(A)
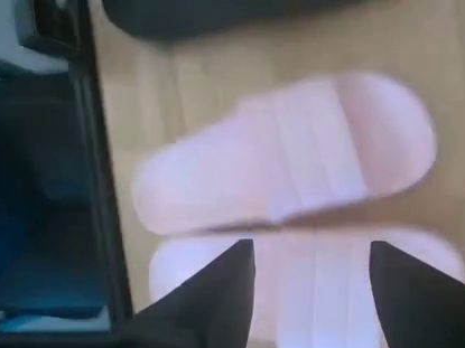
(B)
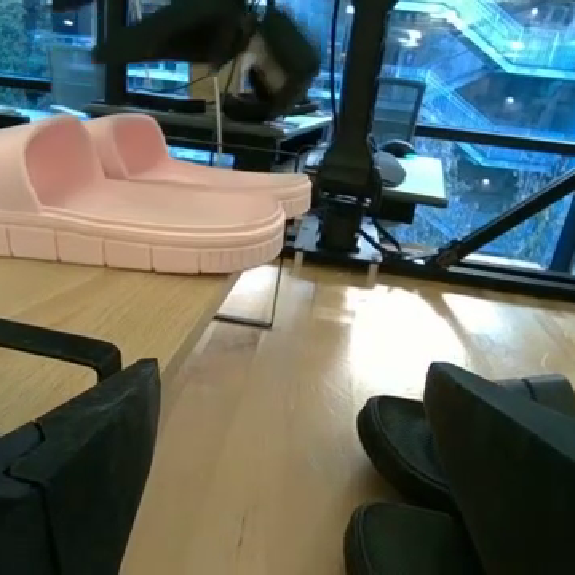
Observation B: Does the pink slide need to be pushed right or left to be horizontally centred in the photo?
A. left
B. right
B.
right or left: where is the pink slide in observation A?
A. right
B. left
A.
